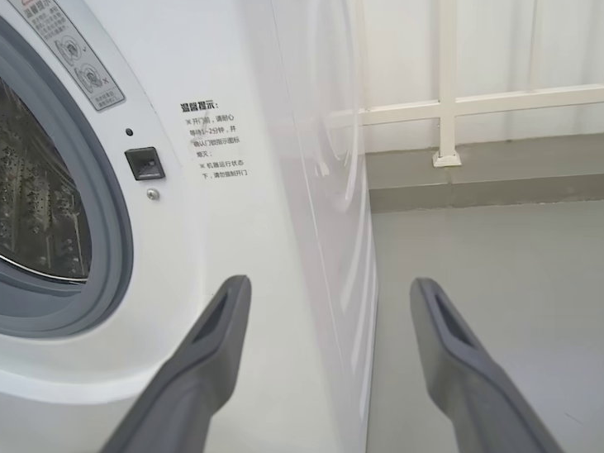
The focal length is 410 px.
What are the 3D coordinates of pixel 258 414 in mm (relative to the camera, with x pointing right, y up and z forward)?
(-38, -167, 362)

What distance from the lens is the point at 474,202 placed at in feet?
3.083

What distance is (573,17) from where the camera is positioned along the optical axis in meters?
0.830

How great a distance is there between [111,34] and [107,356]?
0.999ft

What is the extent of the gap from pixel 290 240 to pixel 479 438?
0.645ft

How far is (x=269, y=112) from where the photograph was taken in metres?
0.220

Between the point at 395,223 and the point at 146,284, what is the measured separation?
2.396ft

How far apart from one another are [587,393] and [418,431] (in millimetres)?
238

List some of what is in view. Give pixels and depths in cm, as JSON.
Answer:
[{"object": "railing", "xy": [534, 94], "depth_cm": 87.3}]

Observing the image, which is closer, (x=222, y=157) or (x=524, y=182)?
(x=222, y=157)

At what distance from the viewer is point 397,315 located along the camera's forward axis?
71.7 cm

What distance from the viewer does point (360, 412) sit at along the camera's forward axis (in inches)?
18.66

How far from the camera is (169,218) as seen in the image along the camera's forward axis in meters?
0.284

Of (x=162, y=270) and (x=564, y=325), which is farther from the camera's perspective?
(x=564, y=325)

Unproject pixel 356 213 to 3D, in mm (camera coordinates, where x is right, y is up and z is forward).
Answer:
(70, 16, 511)

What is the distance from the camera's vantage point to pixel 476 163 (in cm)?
98.5

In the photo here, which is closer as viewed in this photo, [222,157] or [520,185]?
[222,157]

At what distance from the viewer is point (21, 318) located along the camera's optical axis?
1.285ft
